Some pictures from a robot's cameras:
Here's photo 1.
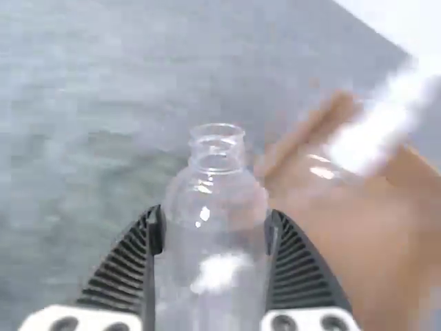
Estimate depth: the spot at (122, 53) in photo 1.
12.7 inches.
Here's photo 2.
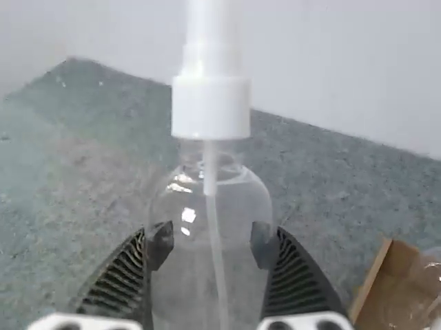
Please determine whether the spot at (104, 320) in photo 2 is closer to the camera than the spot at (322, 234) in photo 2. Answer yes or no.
Yes.
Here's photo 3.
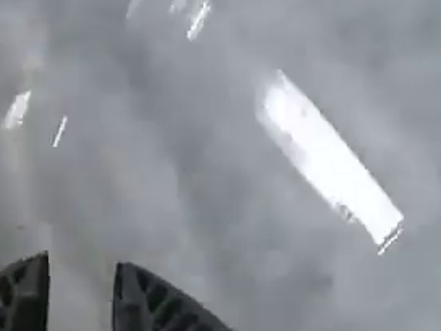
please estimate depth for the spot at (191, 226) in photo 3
7.6 inches.
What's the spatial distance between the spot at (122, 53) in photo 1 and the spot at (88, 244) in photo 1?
7.6 inches.
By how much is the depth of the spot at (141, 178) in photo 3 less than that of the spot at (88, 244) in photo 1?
1.9 inches.
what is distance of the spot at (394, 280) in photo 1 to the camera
10.8 inches.
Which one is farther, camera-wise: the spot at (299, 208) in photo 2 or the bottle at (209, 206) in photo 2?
The spot at (299, 208) in photo 2.
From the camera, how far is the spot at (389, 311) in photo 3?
8.4 inches.
